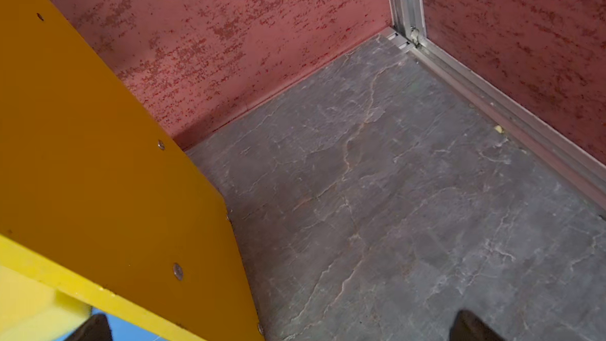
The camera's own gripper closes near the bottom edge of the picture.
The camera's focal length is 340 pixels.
I need to know whether the yellow sponge seen at (26, 314) is less than 20in from the hand's fingertips.
A: Yes
B: No
A
